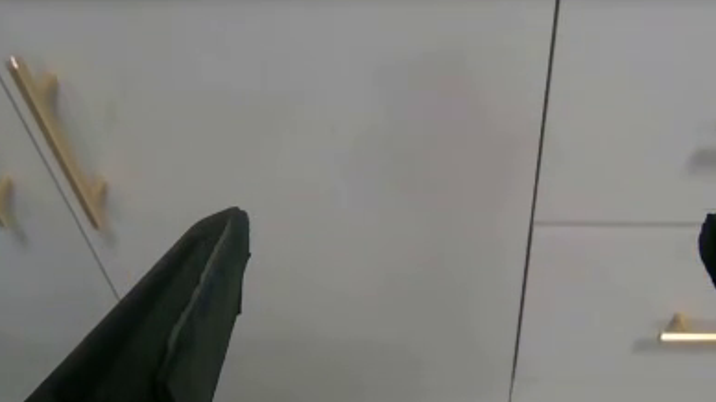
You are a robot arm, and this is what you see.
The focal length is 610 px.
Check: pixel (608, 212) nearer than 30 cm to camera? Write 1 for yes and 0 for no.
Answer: 0
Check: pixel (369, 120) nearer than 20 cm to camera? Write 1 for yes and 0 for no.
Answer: 0
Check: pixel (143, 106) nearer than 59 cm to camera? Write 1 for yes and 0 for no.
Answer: 1
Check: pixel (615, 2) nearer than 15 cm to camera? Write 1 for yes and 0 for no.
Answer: 0
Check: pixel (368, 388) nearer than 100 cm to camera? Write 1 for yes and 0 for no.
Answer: 1
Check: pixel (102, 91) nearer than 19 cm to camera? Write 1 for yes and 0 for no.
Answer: 0
